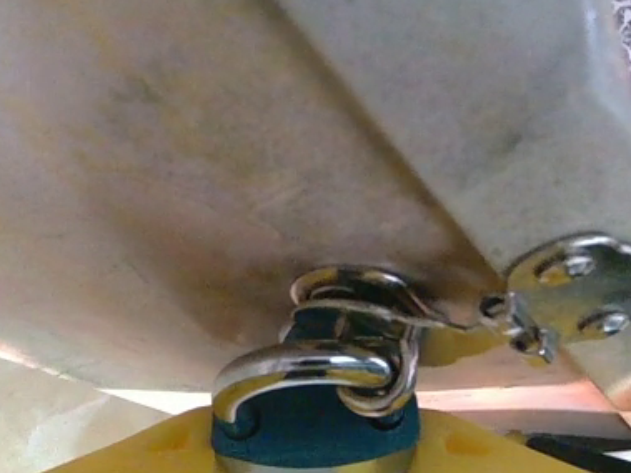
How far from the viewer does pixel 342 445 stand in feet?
0.26

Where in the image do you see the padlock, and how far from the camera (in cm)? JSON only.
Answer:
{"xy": [312, 432], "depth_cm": 7.9}

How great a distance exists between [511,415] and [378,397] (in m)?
0.06

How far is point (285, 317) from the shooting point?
8.2 centimetres

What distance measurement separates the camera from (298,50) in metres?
0.04

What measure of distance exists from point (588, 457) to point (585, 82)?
0.11 m

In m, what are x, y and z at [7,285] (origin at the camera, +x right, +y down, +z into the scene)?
(-0.040, 0.006, 0.086)

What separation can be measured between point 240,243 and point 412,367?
24mm

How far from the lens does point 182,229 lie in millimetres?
66

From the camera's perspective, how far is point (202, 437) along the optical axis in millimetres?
83

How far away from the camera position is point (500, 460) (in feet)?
0.25

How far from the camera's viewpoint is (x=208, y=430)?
0.275 feet

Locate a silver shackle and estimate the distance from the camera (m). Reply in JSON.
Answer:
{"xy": [292, 367], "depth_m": 0.071}

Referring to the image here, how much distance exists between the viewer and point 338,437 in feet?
0.26

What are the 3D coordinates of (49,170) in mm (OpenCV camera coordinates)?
(-25, -6, 60)

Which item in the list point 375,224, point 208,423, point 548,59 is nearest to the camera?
point 548,59

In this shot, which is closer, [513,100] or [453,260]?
[513,100]

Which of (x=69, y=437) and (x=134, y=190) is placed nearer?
(x=134, y=190)

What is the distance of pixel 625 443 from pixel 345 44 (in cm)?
12.0
